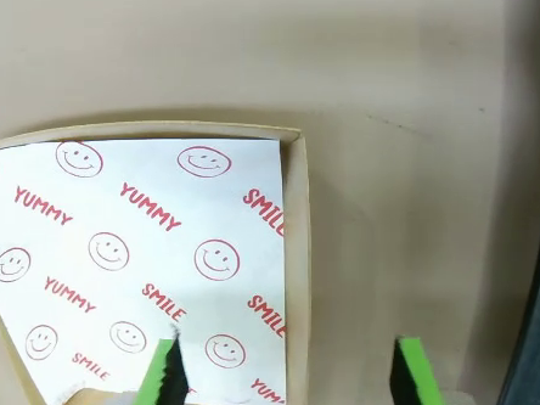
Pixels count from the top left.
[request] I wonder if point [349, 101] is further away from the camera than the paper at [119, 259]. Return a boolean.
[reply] false
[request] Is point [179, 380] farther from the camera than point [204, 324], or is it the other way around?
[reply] point [204, 324]
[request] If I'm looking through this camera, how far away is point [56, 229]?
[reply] 158 millimetres
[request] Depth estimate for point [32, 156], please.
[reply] 139 millimetres
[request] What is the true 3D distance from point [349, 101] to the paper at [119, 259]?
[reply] 108 millimetres
